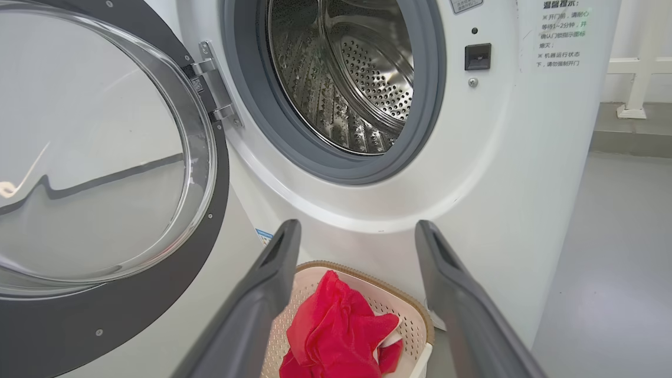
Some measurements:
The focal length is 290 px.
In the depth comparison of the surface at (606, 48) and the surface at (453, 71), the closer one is the surface at (606, 48).
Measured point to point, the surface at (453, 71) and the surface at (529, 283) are 10.2 in apart.
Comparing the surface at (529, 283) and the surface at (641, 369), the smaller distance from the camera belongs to the surface at (529, 283).
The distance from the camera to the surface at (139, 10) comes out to 14.3 in.
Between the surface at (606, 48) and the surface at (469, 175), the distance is 6.0 in.
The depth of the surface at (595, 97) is 7.9 in.
